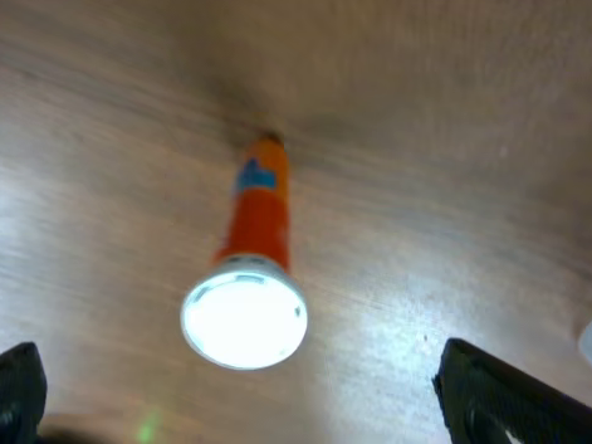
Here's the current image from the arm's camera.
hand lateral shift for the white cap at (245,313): 0.1 cm to the right.
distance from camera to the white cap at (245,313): 11.4 cm.
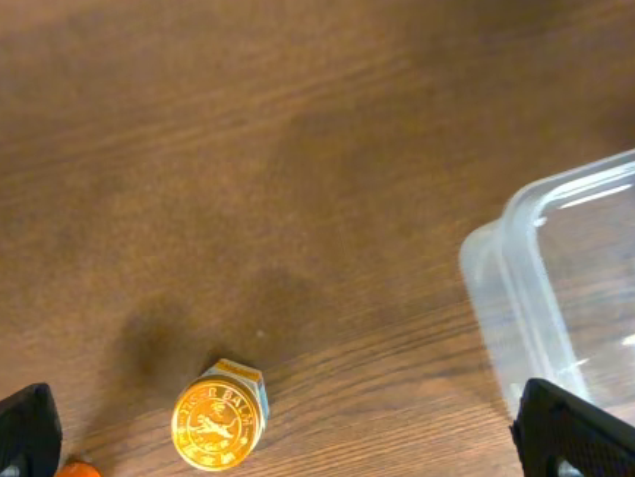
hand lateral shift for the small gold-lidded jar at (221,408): 3.1 cm to the left.
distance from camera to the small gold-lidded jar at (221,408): 20.7 cm.
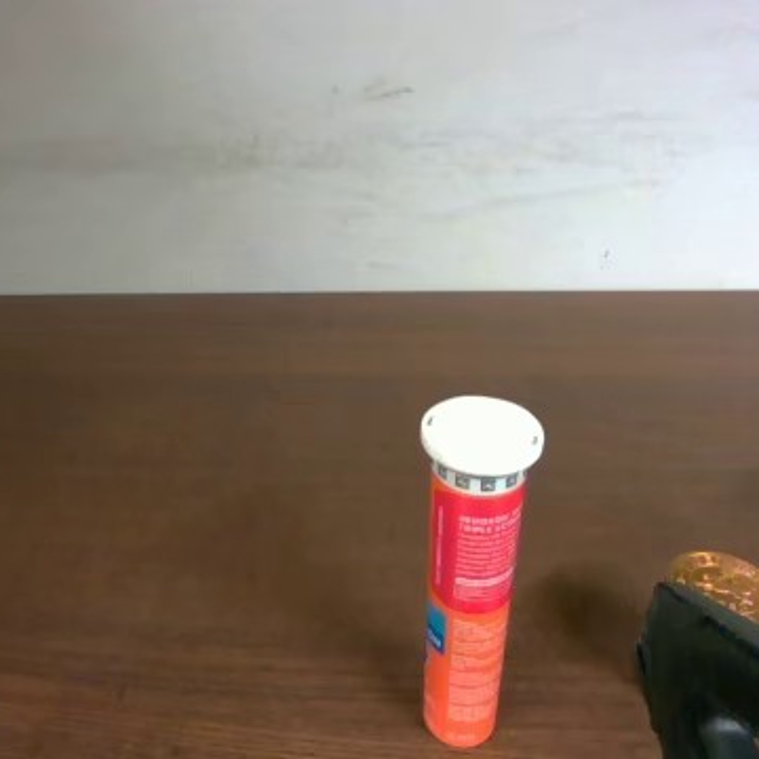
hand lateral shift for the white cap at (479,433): 4.5 cm to the right.
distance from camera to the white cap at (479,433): 18.8 cm.
